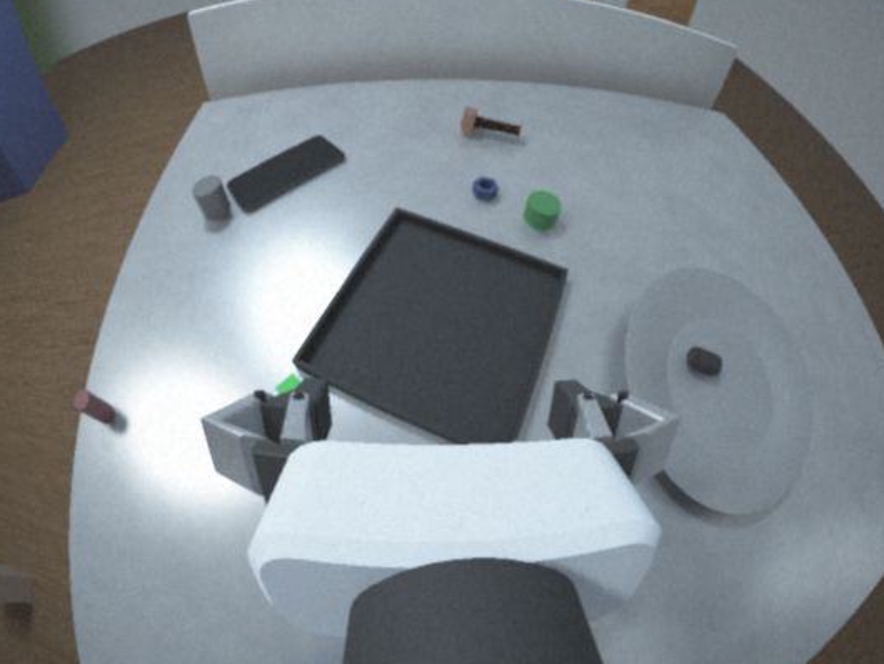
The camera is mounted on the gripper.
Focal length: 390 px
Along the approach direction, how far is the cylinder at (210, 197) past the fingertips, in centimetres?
roughly 24.9 cm
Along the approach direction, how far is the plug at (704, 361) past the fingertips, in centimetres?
roughly 12.9 cm
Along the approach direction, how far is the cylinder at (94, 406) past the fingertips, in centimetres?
roughly 7.3 cm
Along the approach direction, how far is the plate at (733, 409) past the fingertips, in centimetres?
roughly 10.7 cm
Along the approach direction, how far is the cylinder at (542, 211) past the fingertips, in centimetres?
roughly 25.6 cm
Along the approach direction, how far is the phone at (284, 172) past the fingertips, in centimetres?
roughly 31.6 cm
